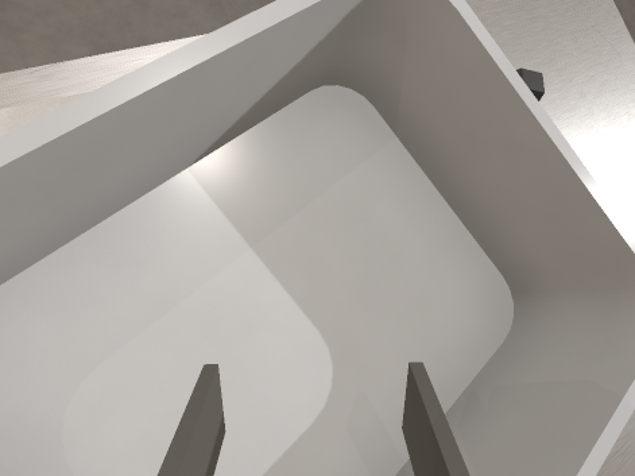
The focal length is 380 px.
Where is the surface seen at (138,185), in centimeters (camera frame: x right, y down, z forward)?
(-8.5, -2.5, 18.3)

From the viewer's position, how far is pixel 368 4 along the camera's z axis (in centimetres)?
17.8

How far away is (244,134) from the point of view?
0.221m

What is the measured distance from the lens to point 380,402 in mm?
215

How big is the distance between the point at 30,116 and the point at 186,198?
0.277ft

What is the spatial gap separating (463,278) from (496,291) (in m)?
0.028

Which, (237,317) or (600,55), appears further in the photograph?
(600,55)

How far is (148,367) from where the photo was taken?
185 millimetres

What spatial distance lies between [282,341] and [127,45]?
3.486 feet

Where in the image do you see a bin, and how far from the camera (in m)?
(309, 266), 0.217 m

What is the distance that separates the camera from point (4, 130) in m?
0.189

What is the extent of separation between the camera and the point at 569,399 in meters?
0.173

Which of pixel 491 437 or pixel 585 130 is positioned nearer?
pixel 491 437

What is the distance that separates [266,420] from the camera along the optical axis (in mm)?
196

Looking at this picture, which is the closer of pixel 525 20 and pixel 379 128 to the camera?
pixel 379 128

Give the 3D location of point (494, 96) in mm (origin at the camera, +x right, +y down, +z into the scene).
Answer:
(85, -68, 180)

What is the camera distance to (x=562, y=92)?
0.311m

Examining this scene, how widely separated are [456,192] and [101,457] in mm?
237
